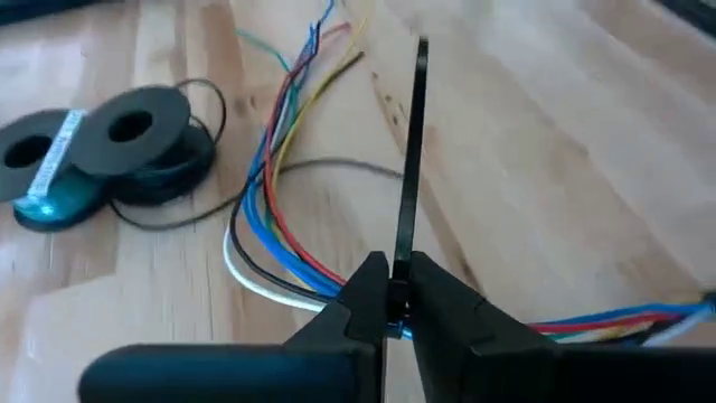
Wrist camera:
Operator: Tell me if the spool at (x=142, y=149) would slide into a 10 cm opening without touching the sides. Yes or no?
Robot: yes
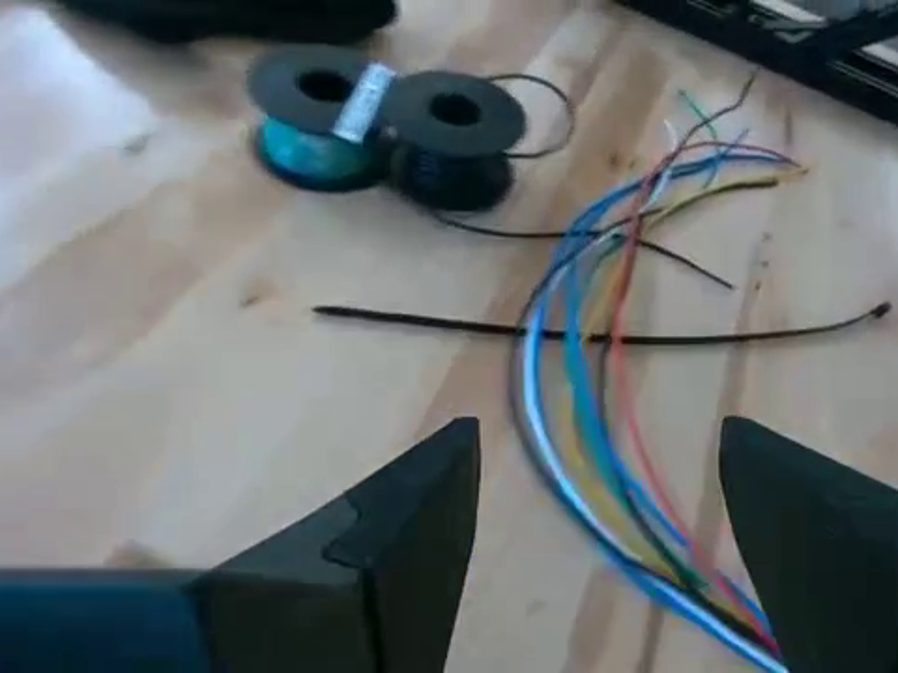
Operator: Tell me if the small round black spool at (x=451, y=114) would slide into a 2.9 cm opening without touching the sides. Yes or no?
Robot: no
